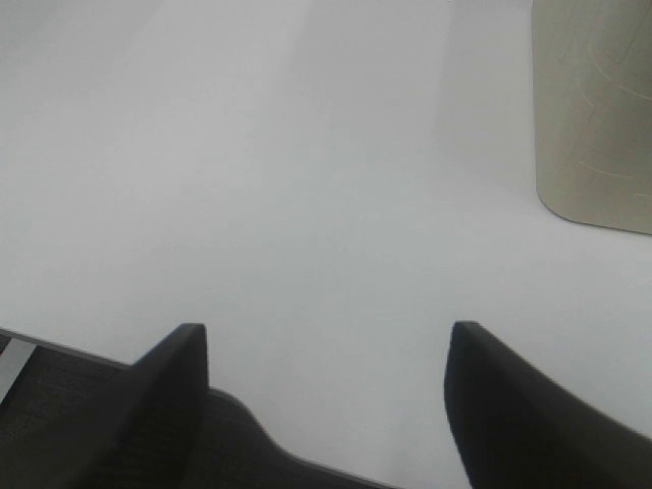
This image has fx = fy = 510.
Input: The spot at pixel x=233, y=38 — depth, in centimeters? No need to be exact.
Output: 49 cm
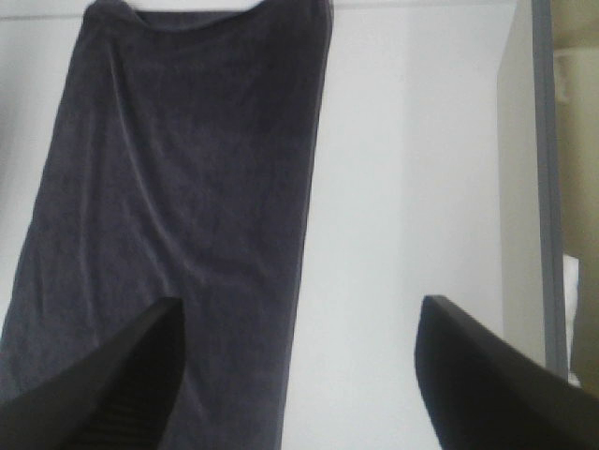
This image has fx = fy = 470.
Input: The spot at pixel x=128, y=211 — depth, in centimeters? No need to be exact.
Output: 51 cm
